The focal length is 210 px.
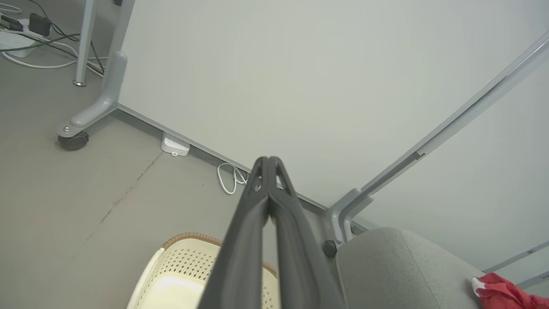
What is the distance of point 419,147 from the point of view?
0.76 meters

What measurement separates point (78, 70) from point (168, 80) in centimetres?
38.8

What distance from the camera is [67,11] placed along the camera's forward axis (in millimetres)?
1015

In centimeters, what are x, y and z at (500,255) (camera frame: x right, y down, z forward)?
(136.5, 65.7, 116.8)

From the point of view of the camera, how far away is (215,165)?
842 mm

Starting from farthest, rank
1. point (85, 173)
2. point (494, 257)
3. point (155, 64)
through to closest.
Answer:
point (494, 257) > point (155, 64) > point (85, 173)

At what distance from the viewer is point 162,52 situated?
23.25 inches

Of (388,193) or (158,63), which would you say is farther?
(388,193)

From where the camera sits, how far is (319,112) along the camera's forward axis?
688mm

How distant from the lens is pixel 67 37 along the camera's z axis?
2.748 feet

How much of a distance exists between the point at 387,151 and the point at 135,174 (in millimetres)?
858

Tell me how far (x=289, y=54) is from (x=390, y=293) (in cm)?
66.8

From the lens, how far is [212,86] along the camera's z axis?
64.3cm

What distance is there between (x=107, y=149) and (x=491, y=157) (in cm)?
136.6

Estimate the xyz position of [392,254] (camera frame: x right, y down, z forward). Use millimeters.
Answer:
(314, 284, 544)

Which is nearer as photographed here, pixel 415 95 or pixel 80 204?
pixel 80 204

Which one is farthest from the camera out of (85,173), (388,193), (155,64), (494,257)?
(494,257)

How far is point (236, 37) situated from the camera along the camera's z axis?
568 millimetres

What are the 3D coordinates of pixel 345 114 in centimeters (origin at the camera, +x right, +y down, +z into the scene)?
(23.5, -10.9, 69.1)

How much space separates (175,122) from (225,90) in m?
0.22

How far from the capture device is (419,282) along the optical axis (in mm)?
466

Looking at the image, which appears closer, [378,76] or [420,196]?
[378,76]

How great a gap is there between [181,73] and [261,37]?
26.4 cm
